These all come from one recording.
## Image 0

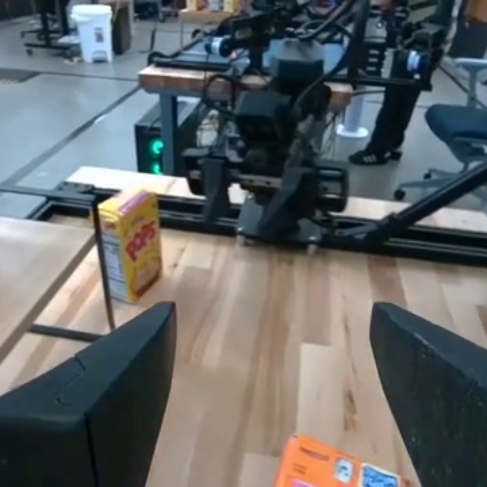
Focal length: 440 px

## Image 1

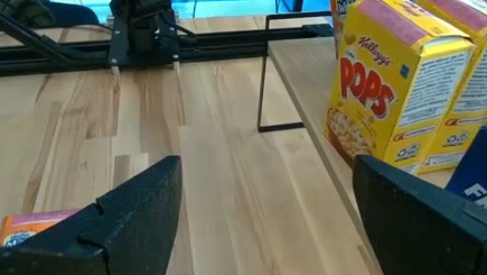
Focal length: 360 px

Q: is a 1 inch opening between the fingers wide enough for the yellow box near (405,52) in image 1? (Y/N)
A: N
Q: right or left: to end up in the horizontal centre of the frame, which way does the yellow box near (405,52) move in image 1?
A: Left
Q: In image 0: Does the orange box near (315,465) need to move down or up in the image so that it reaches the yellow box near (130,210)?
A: Up
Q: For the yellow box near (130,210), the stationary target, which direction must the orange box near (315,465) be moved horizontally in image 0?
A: Left
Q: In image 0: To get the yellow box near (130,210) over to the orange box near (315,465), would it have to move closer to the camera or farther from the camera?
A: Closer
